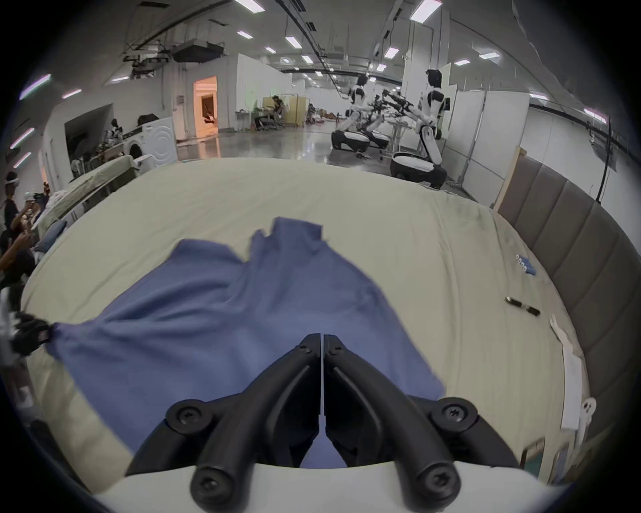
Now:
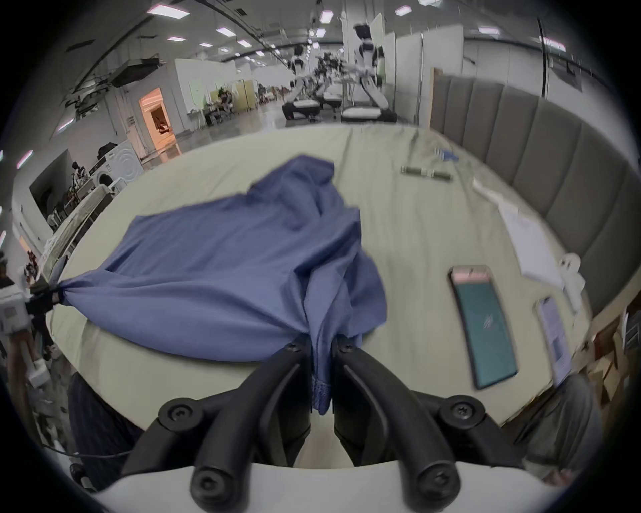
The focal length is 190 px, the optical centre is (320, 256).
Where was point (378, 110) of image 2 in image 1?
[431, 165]
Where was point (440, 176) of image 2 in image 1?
[533, 310]
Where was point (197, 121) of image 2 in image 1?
[243, 122]
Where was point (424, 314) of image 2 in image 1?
out of view
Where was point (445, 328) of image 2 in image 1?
out of view
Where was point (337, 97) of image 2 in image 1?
[385, 137]
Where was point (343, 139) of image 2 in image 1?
[435, 219]
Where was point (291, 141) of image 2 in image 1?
[372, 200]
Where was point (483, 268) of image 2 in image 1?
out of view
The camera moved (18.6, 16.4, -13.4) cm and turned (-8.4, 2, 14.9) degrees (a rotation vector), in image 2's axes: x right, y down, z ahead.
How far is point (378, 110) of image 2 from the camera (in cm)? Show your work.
Same point in image 1: (431, 165)
Lens distortion: too large to triangulate
Estimated depth: about 179.8 cm
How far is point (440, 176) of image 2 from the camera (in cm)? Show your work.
Same point in image 1: (533, 310)
Lens distortion: too large to triangulate
Estimated depth: about 39.2 cm
